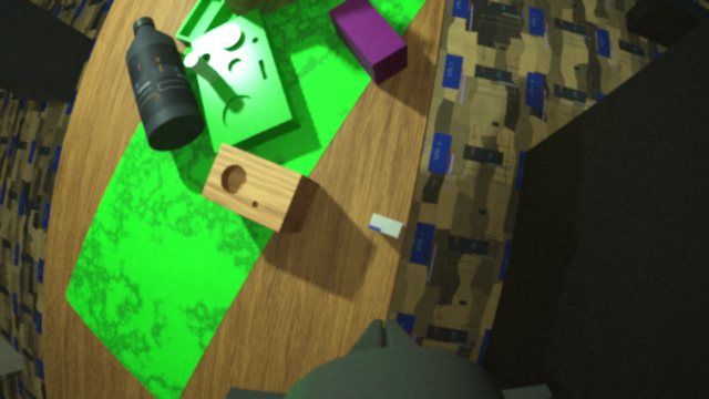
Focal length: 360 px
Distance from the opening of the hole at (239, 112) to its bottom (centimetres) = 0.4
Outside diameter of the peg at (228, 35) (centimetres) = 2.9
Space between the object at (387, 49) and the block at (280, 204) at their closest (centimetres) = 11.7
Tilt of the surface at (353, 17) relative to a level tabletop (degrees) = 0
